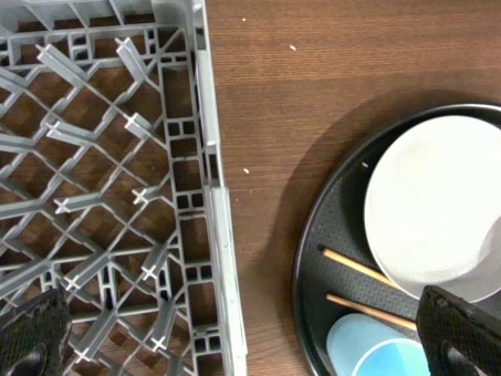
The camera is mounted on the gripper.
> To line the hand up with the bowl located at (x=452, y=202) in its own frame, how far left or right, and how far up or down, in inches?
To line the gripper up with the bowl located at (x=452, y=202) in its own frame, it should move 8.4 inches to the right and 4.4 inches down.
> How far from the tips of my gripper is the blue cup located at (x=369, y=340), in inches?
The gap from the gripper tips to the blue cup located at (x=369, y=340) is around 9.4 inches.
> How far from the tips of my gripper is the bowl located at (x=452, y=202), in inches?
The gap from the gripper tips to the bowl located at (x=452, y=202) is around 13.7 inches.
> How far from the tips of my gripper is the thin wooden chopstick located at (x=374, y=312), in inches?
The gap from the gripper tips to the thin wooden chopstick located at (x=374, y=312) is around 12.2 inches.
